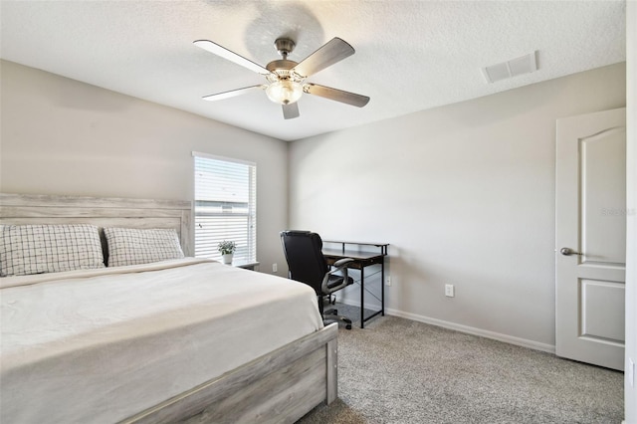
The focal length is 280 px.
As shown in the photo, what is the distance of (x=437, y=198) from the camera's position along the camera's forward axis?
318 centimetres

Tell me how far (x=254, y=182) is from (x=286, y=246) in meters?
1.54

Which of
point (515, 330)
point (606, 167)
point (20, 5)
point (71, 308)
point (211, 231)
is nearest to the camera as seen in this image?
point (71, 308)

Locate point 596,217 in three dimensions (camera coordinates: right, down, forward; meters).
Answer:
(2.19, 0.04, 2.24)

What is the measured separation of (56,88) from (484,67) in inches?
143

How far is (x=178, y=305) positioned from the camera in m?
1.36

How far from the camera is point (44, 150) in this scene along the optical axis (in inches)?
94.8

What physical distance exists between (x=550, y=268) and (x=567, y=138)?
3.66 feet

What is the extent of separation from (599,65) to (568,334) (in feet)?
7.23

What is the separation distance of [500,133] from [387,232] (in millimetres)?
1570

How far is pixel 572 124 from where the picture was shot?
234cm

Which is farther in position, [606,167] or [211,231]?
[211,231]

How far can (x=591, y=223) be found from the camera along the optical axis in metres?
2.26

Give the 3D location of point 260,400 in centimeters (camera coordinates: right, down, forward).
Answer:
(-29, 93, 141)

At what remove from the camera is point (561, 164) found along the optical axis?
2.39m

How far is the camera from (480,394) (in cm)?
191

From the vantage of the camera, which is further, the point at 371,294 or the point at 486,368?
the point at 371,294

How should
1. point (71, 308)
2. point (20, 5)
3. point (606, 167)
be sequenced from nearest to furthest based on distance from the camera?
point (71, 308)
point (20, 5)
point (606, 167)

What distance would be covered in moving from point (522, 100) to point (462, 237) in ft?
4.65

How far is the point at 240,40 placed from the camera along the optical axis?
1.98 meters

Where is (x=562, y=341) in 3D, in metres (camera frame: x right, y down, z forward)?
(2.03, 1.08, 2.36)

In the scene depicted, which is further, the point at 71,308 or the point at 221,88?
the point at 221,88

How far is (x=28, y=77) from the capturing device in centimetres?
233
